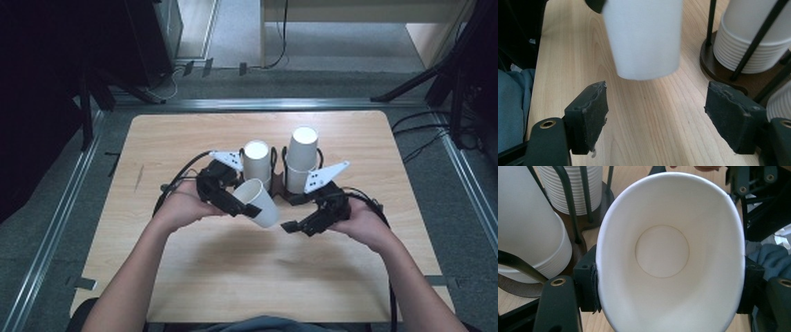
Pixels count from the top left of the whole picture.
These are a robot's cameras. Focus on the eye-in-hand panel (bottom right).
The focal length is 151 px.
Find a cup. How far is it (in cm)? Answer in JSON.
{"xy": [671, 251], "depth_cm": 14.2}
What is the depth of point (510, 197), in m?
0.09
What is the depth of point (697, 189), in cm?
7.9
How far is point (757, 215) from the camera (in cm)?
36.5
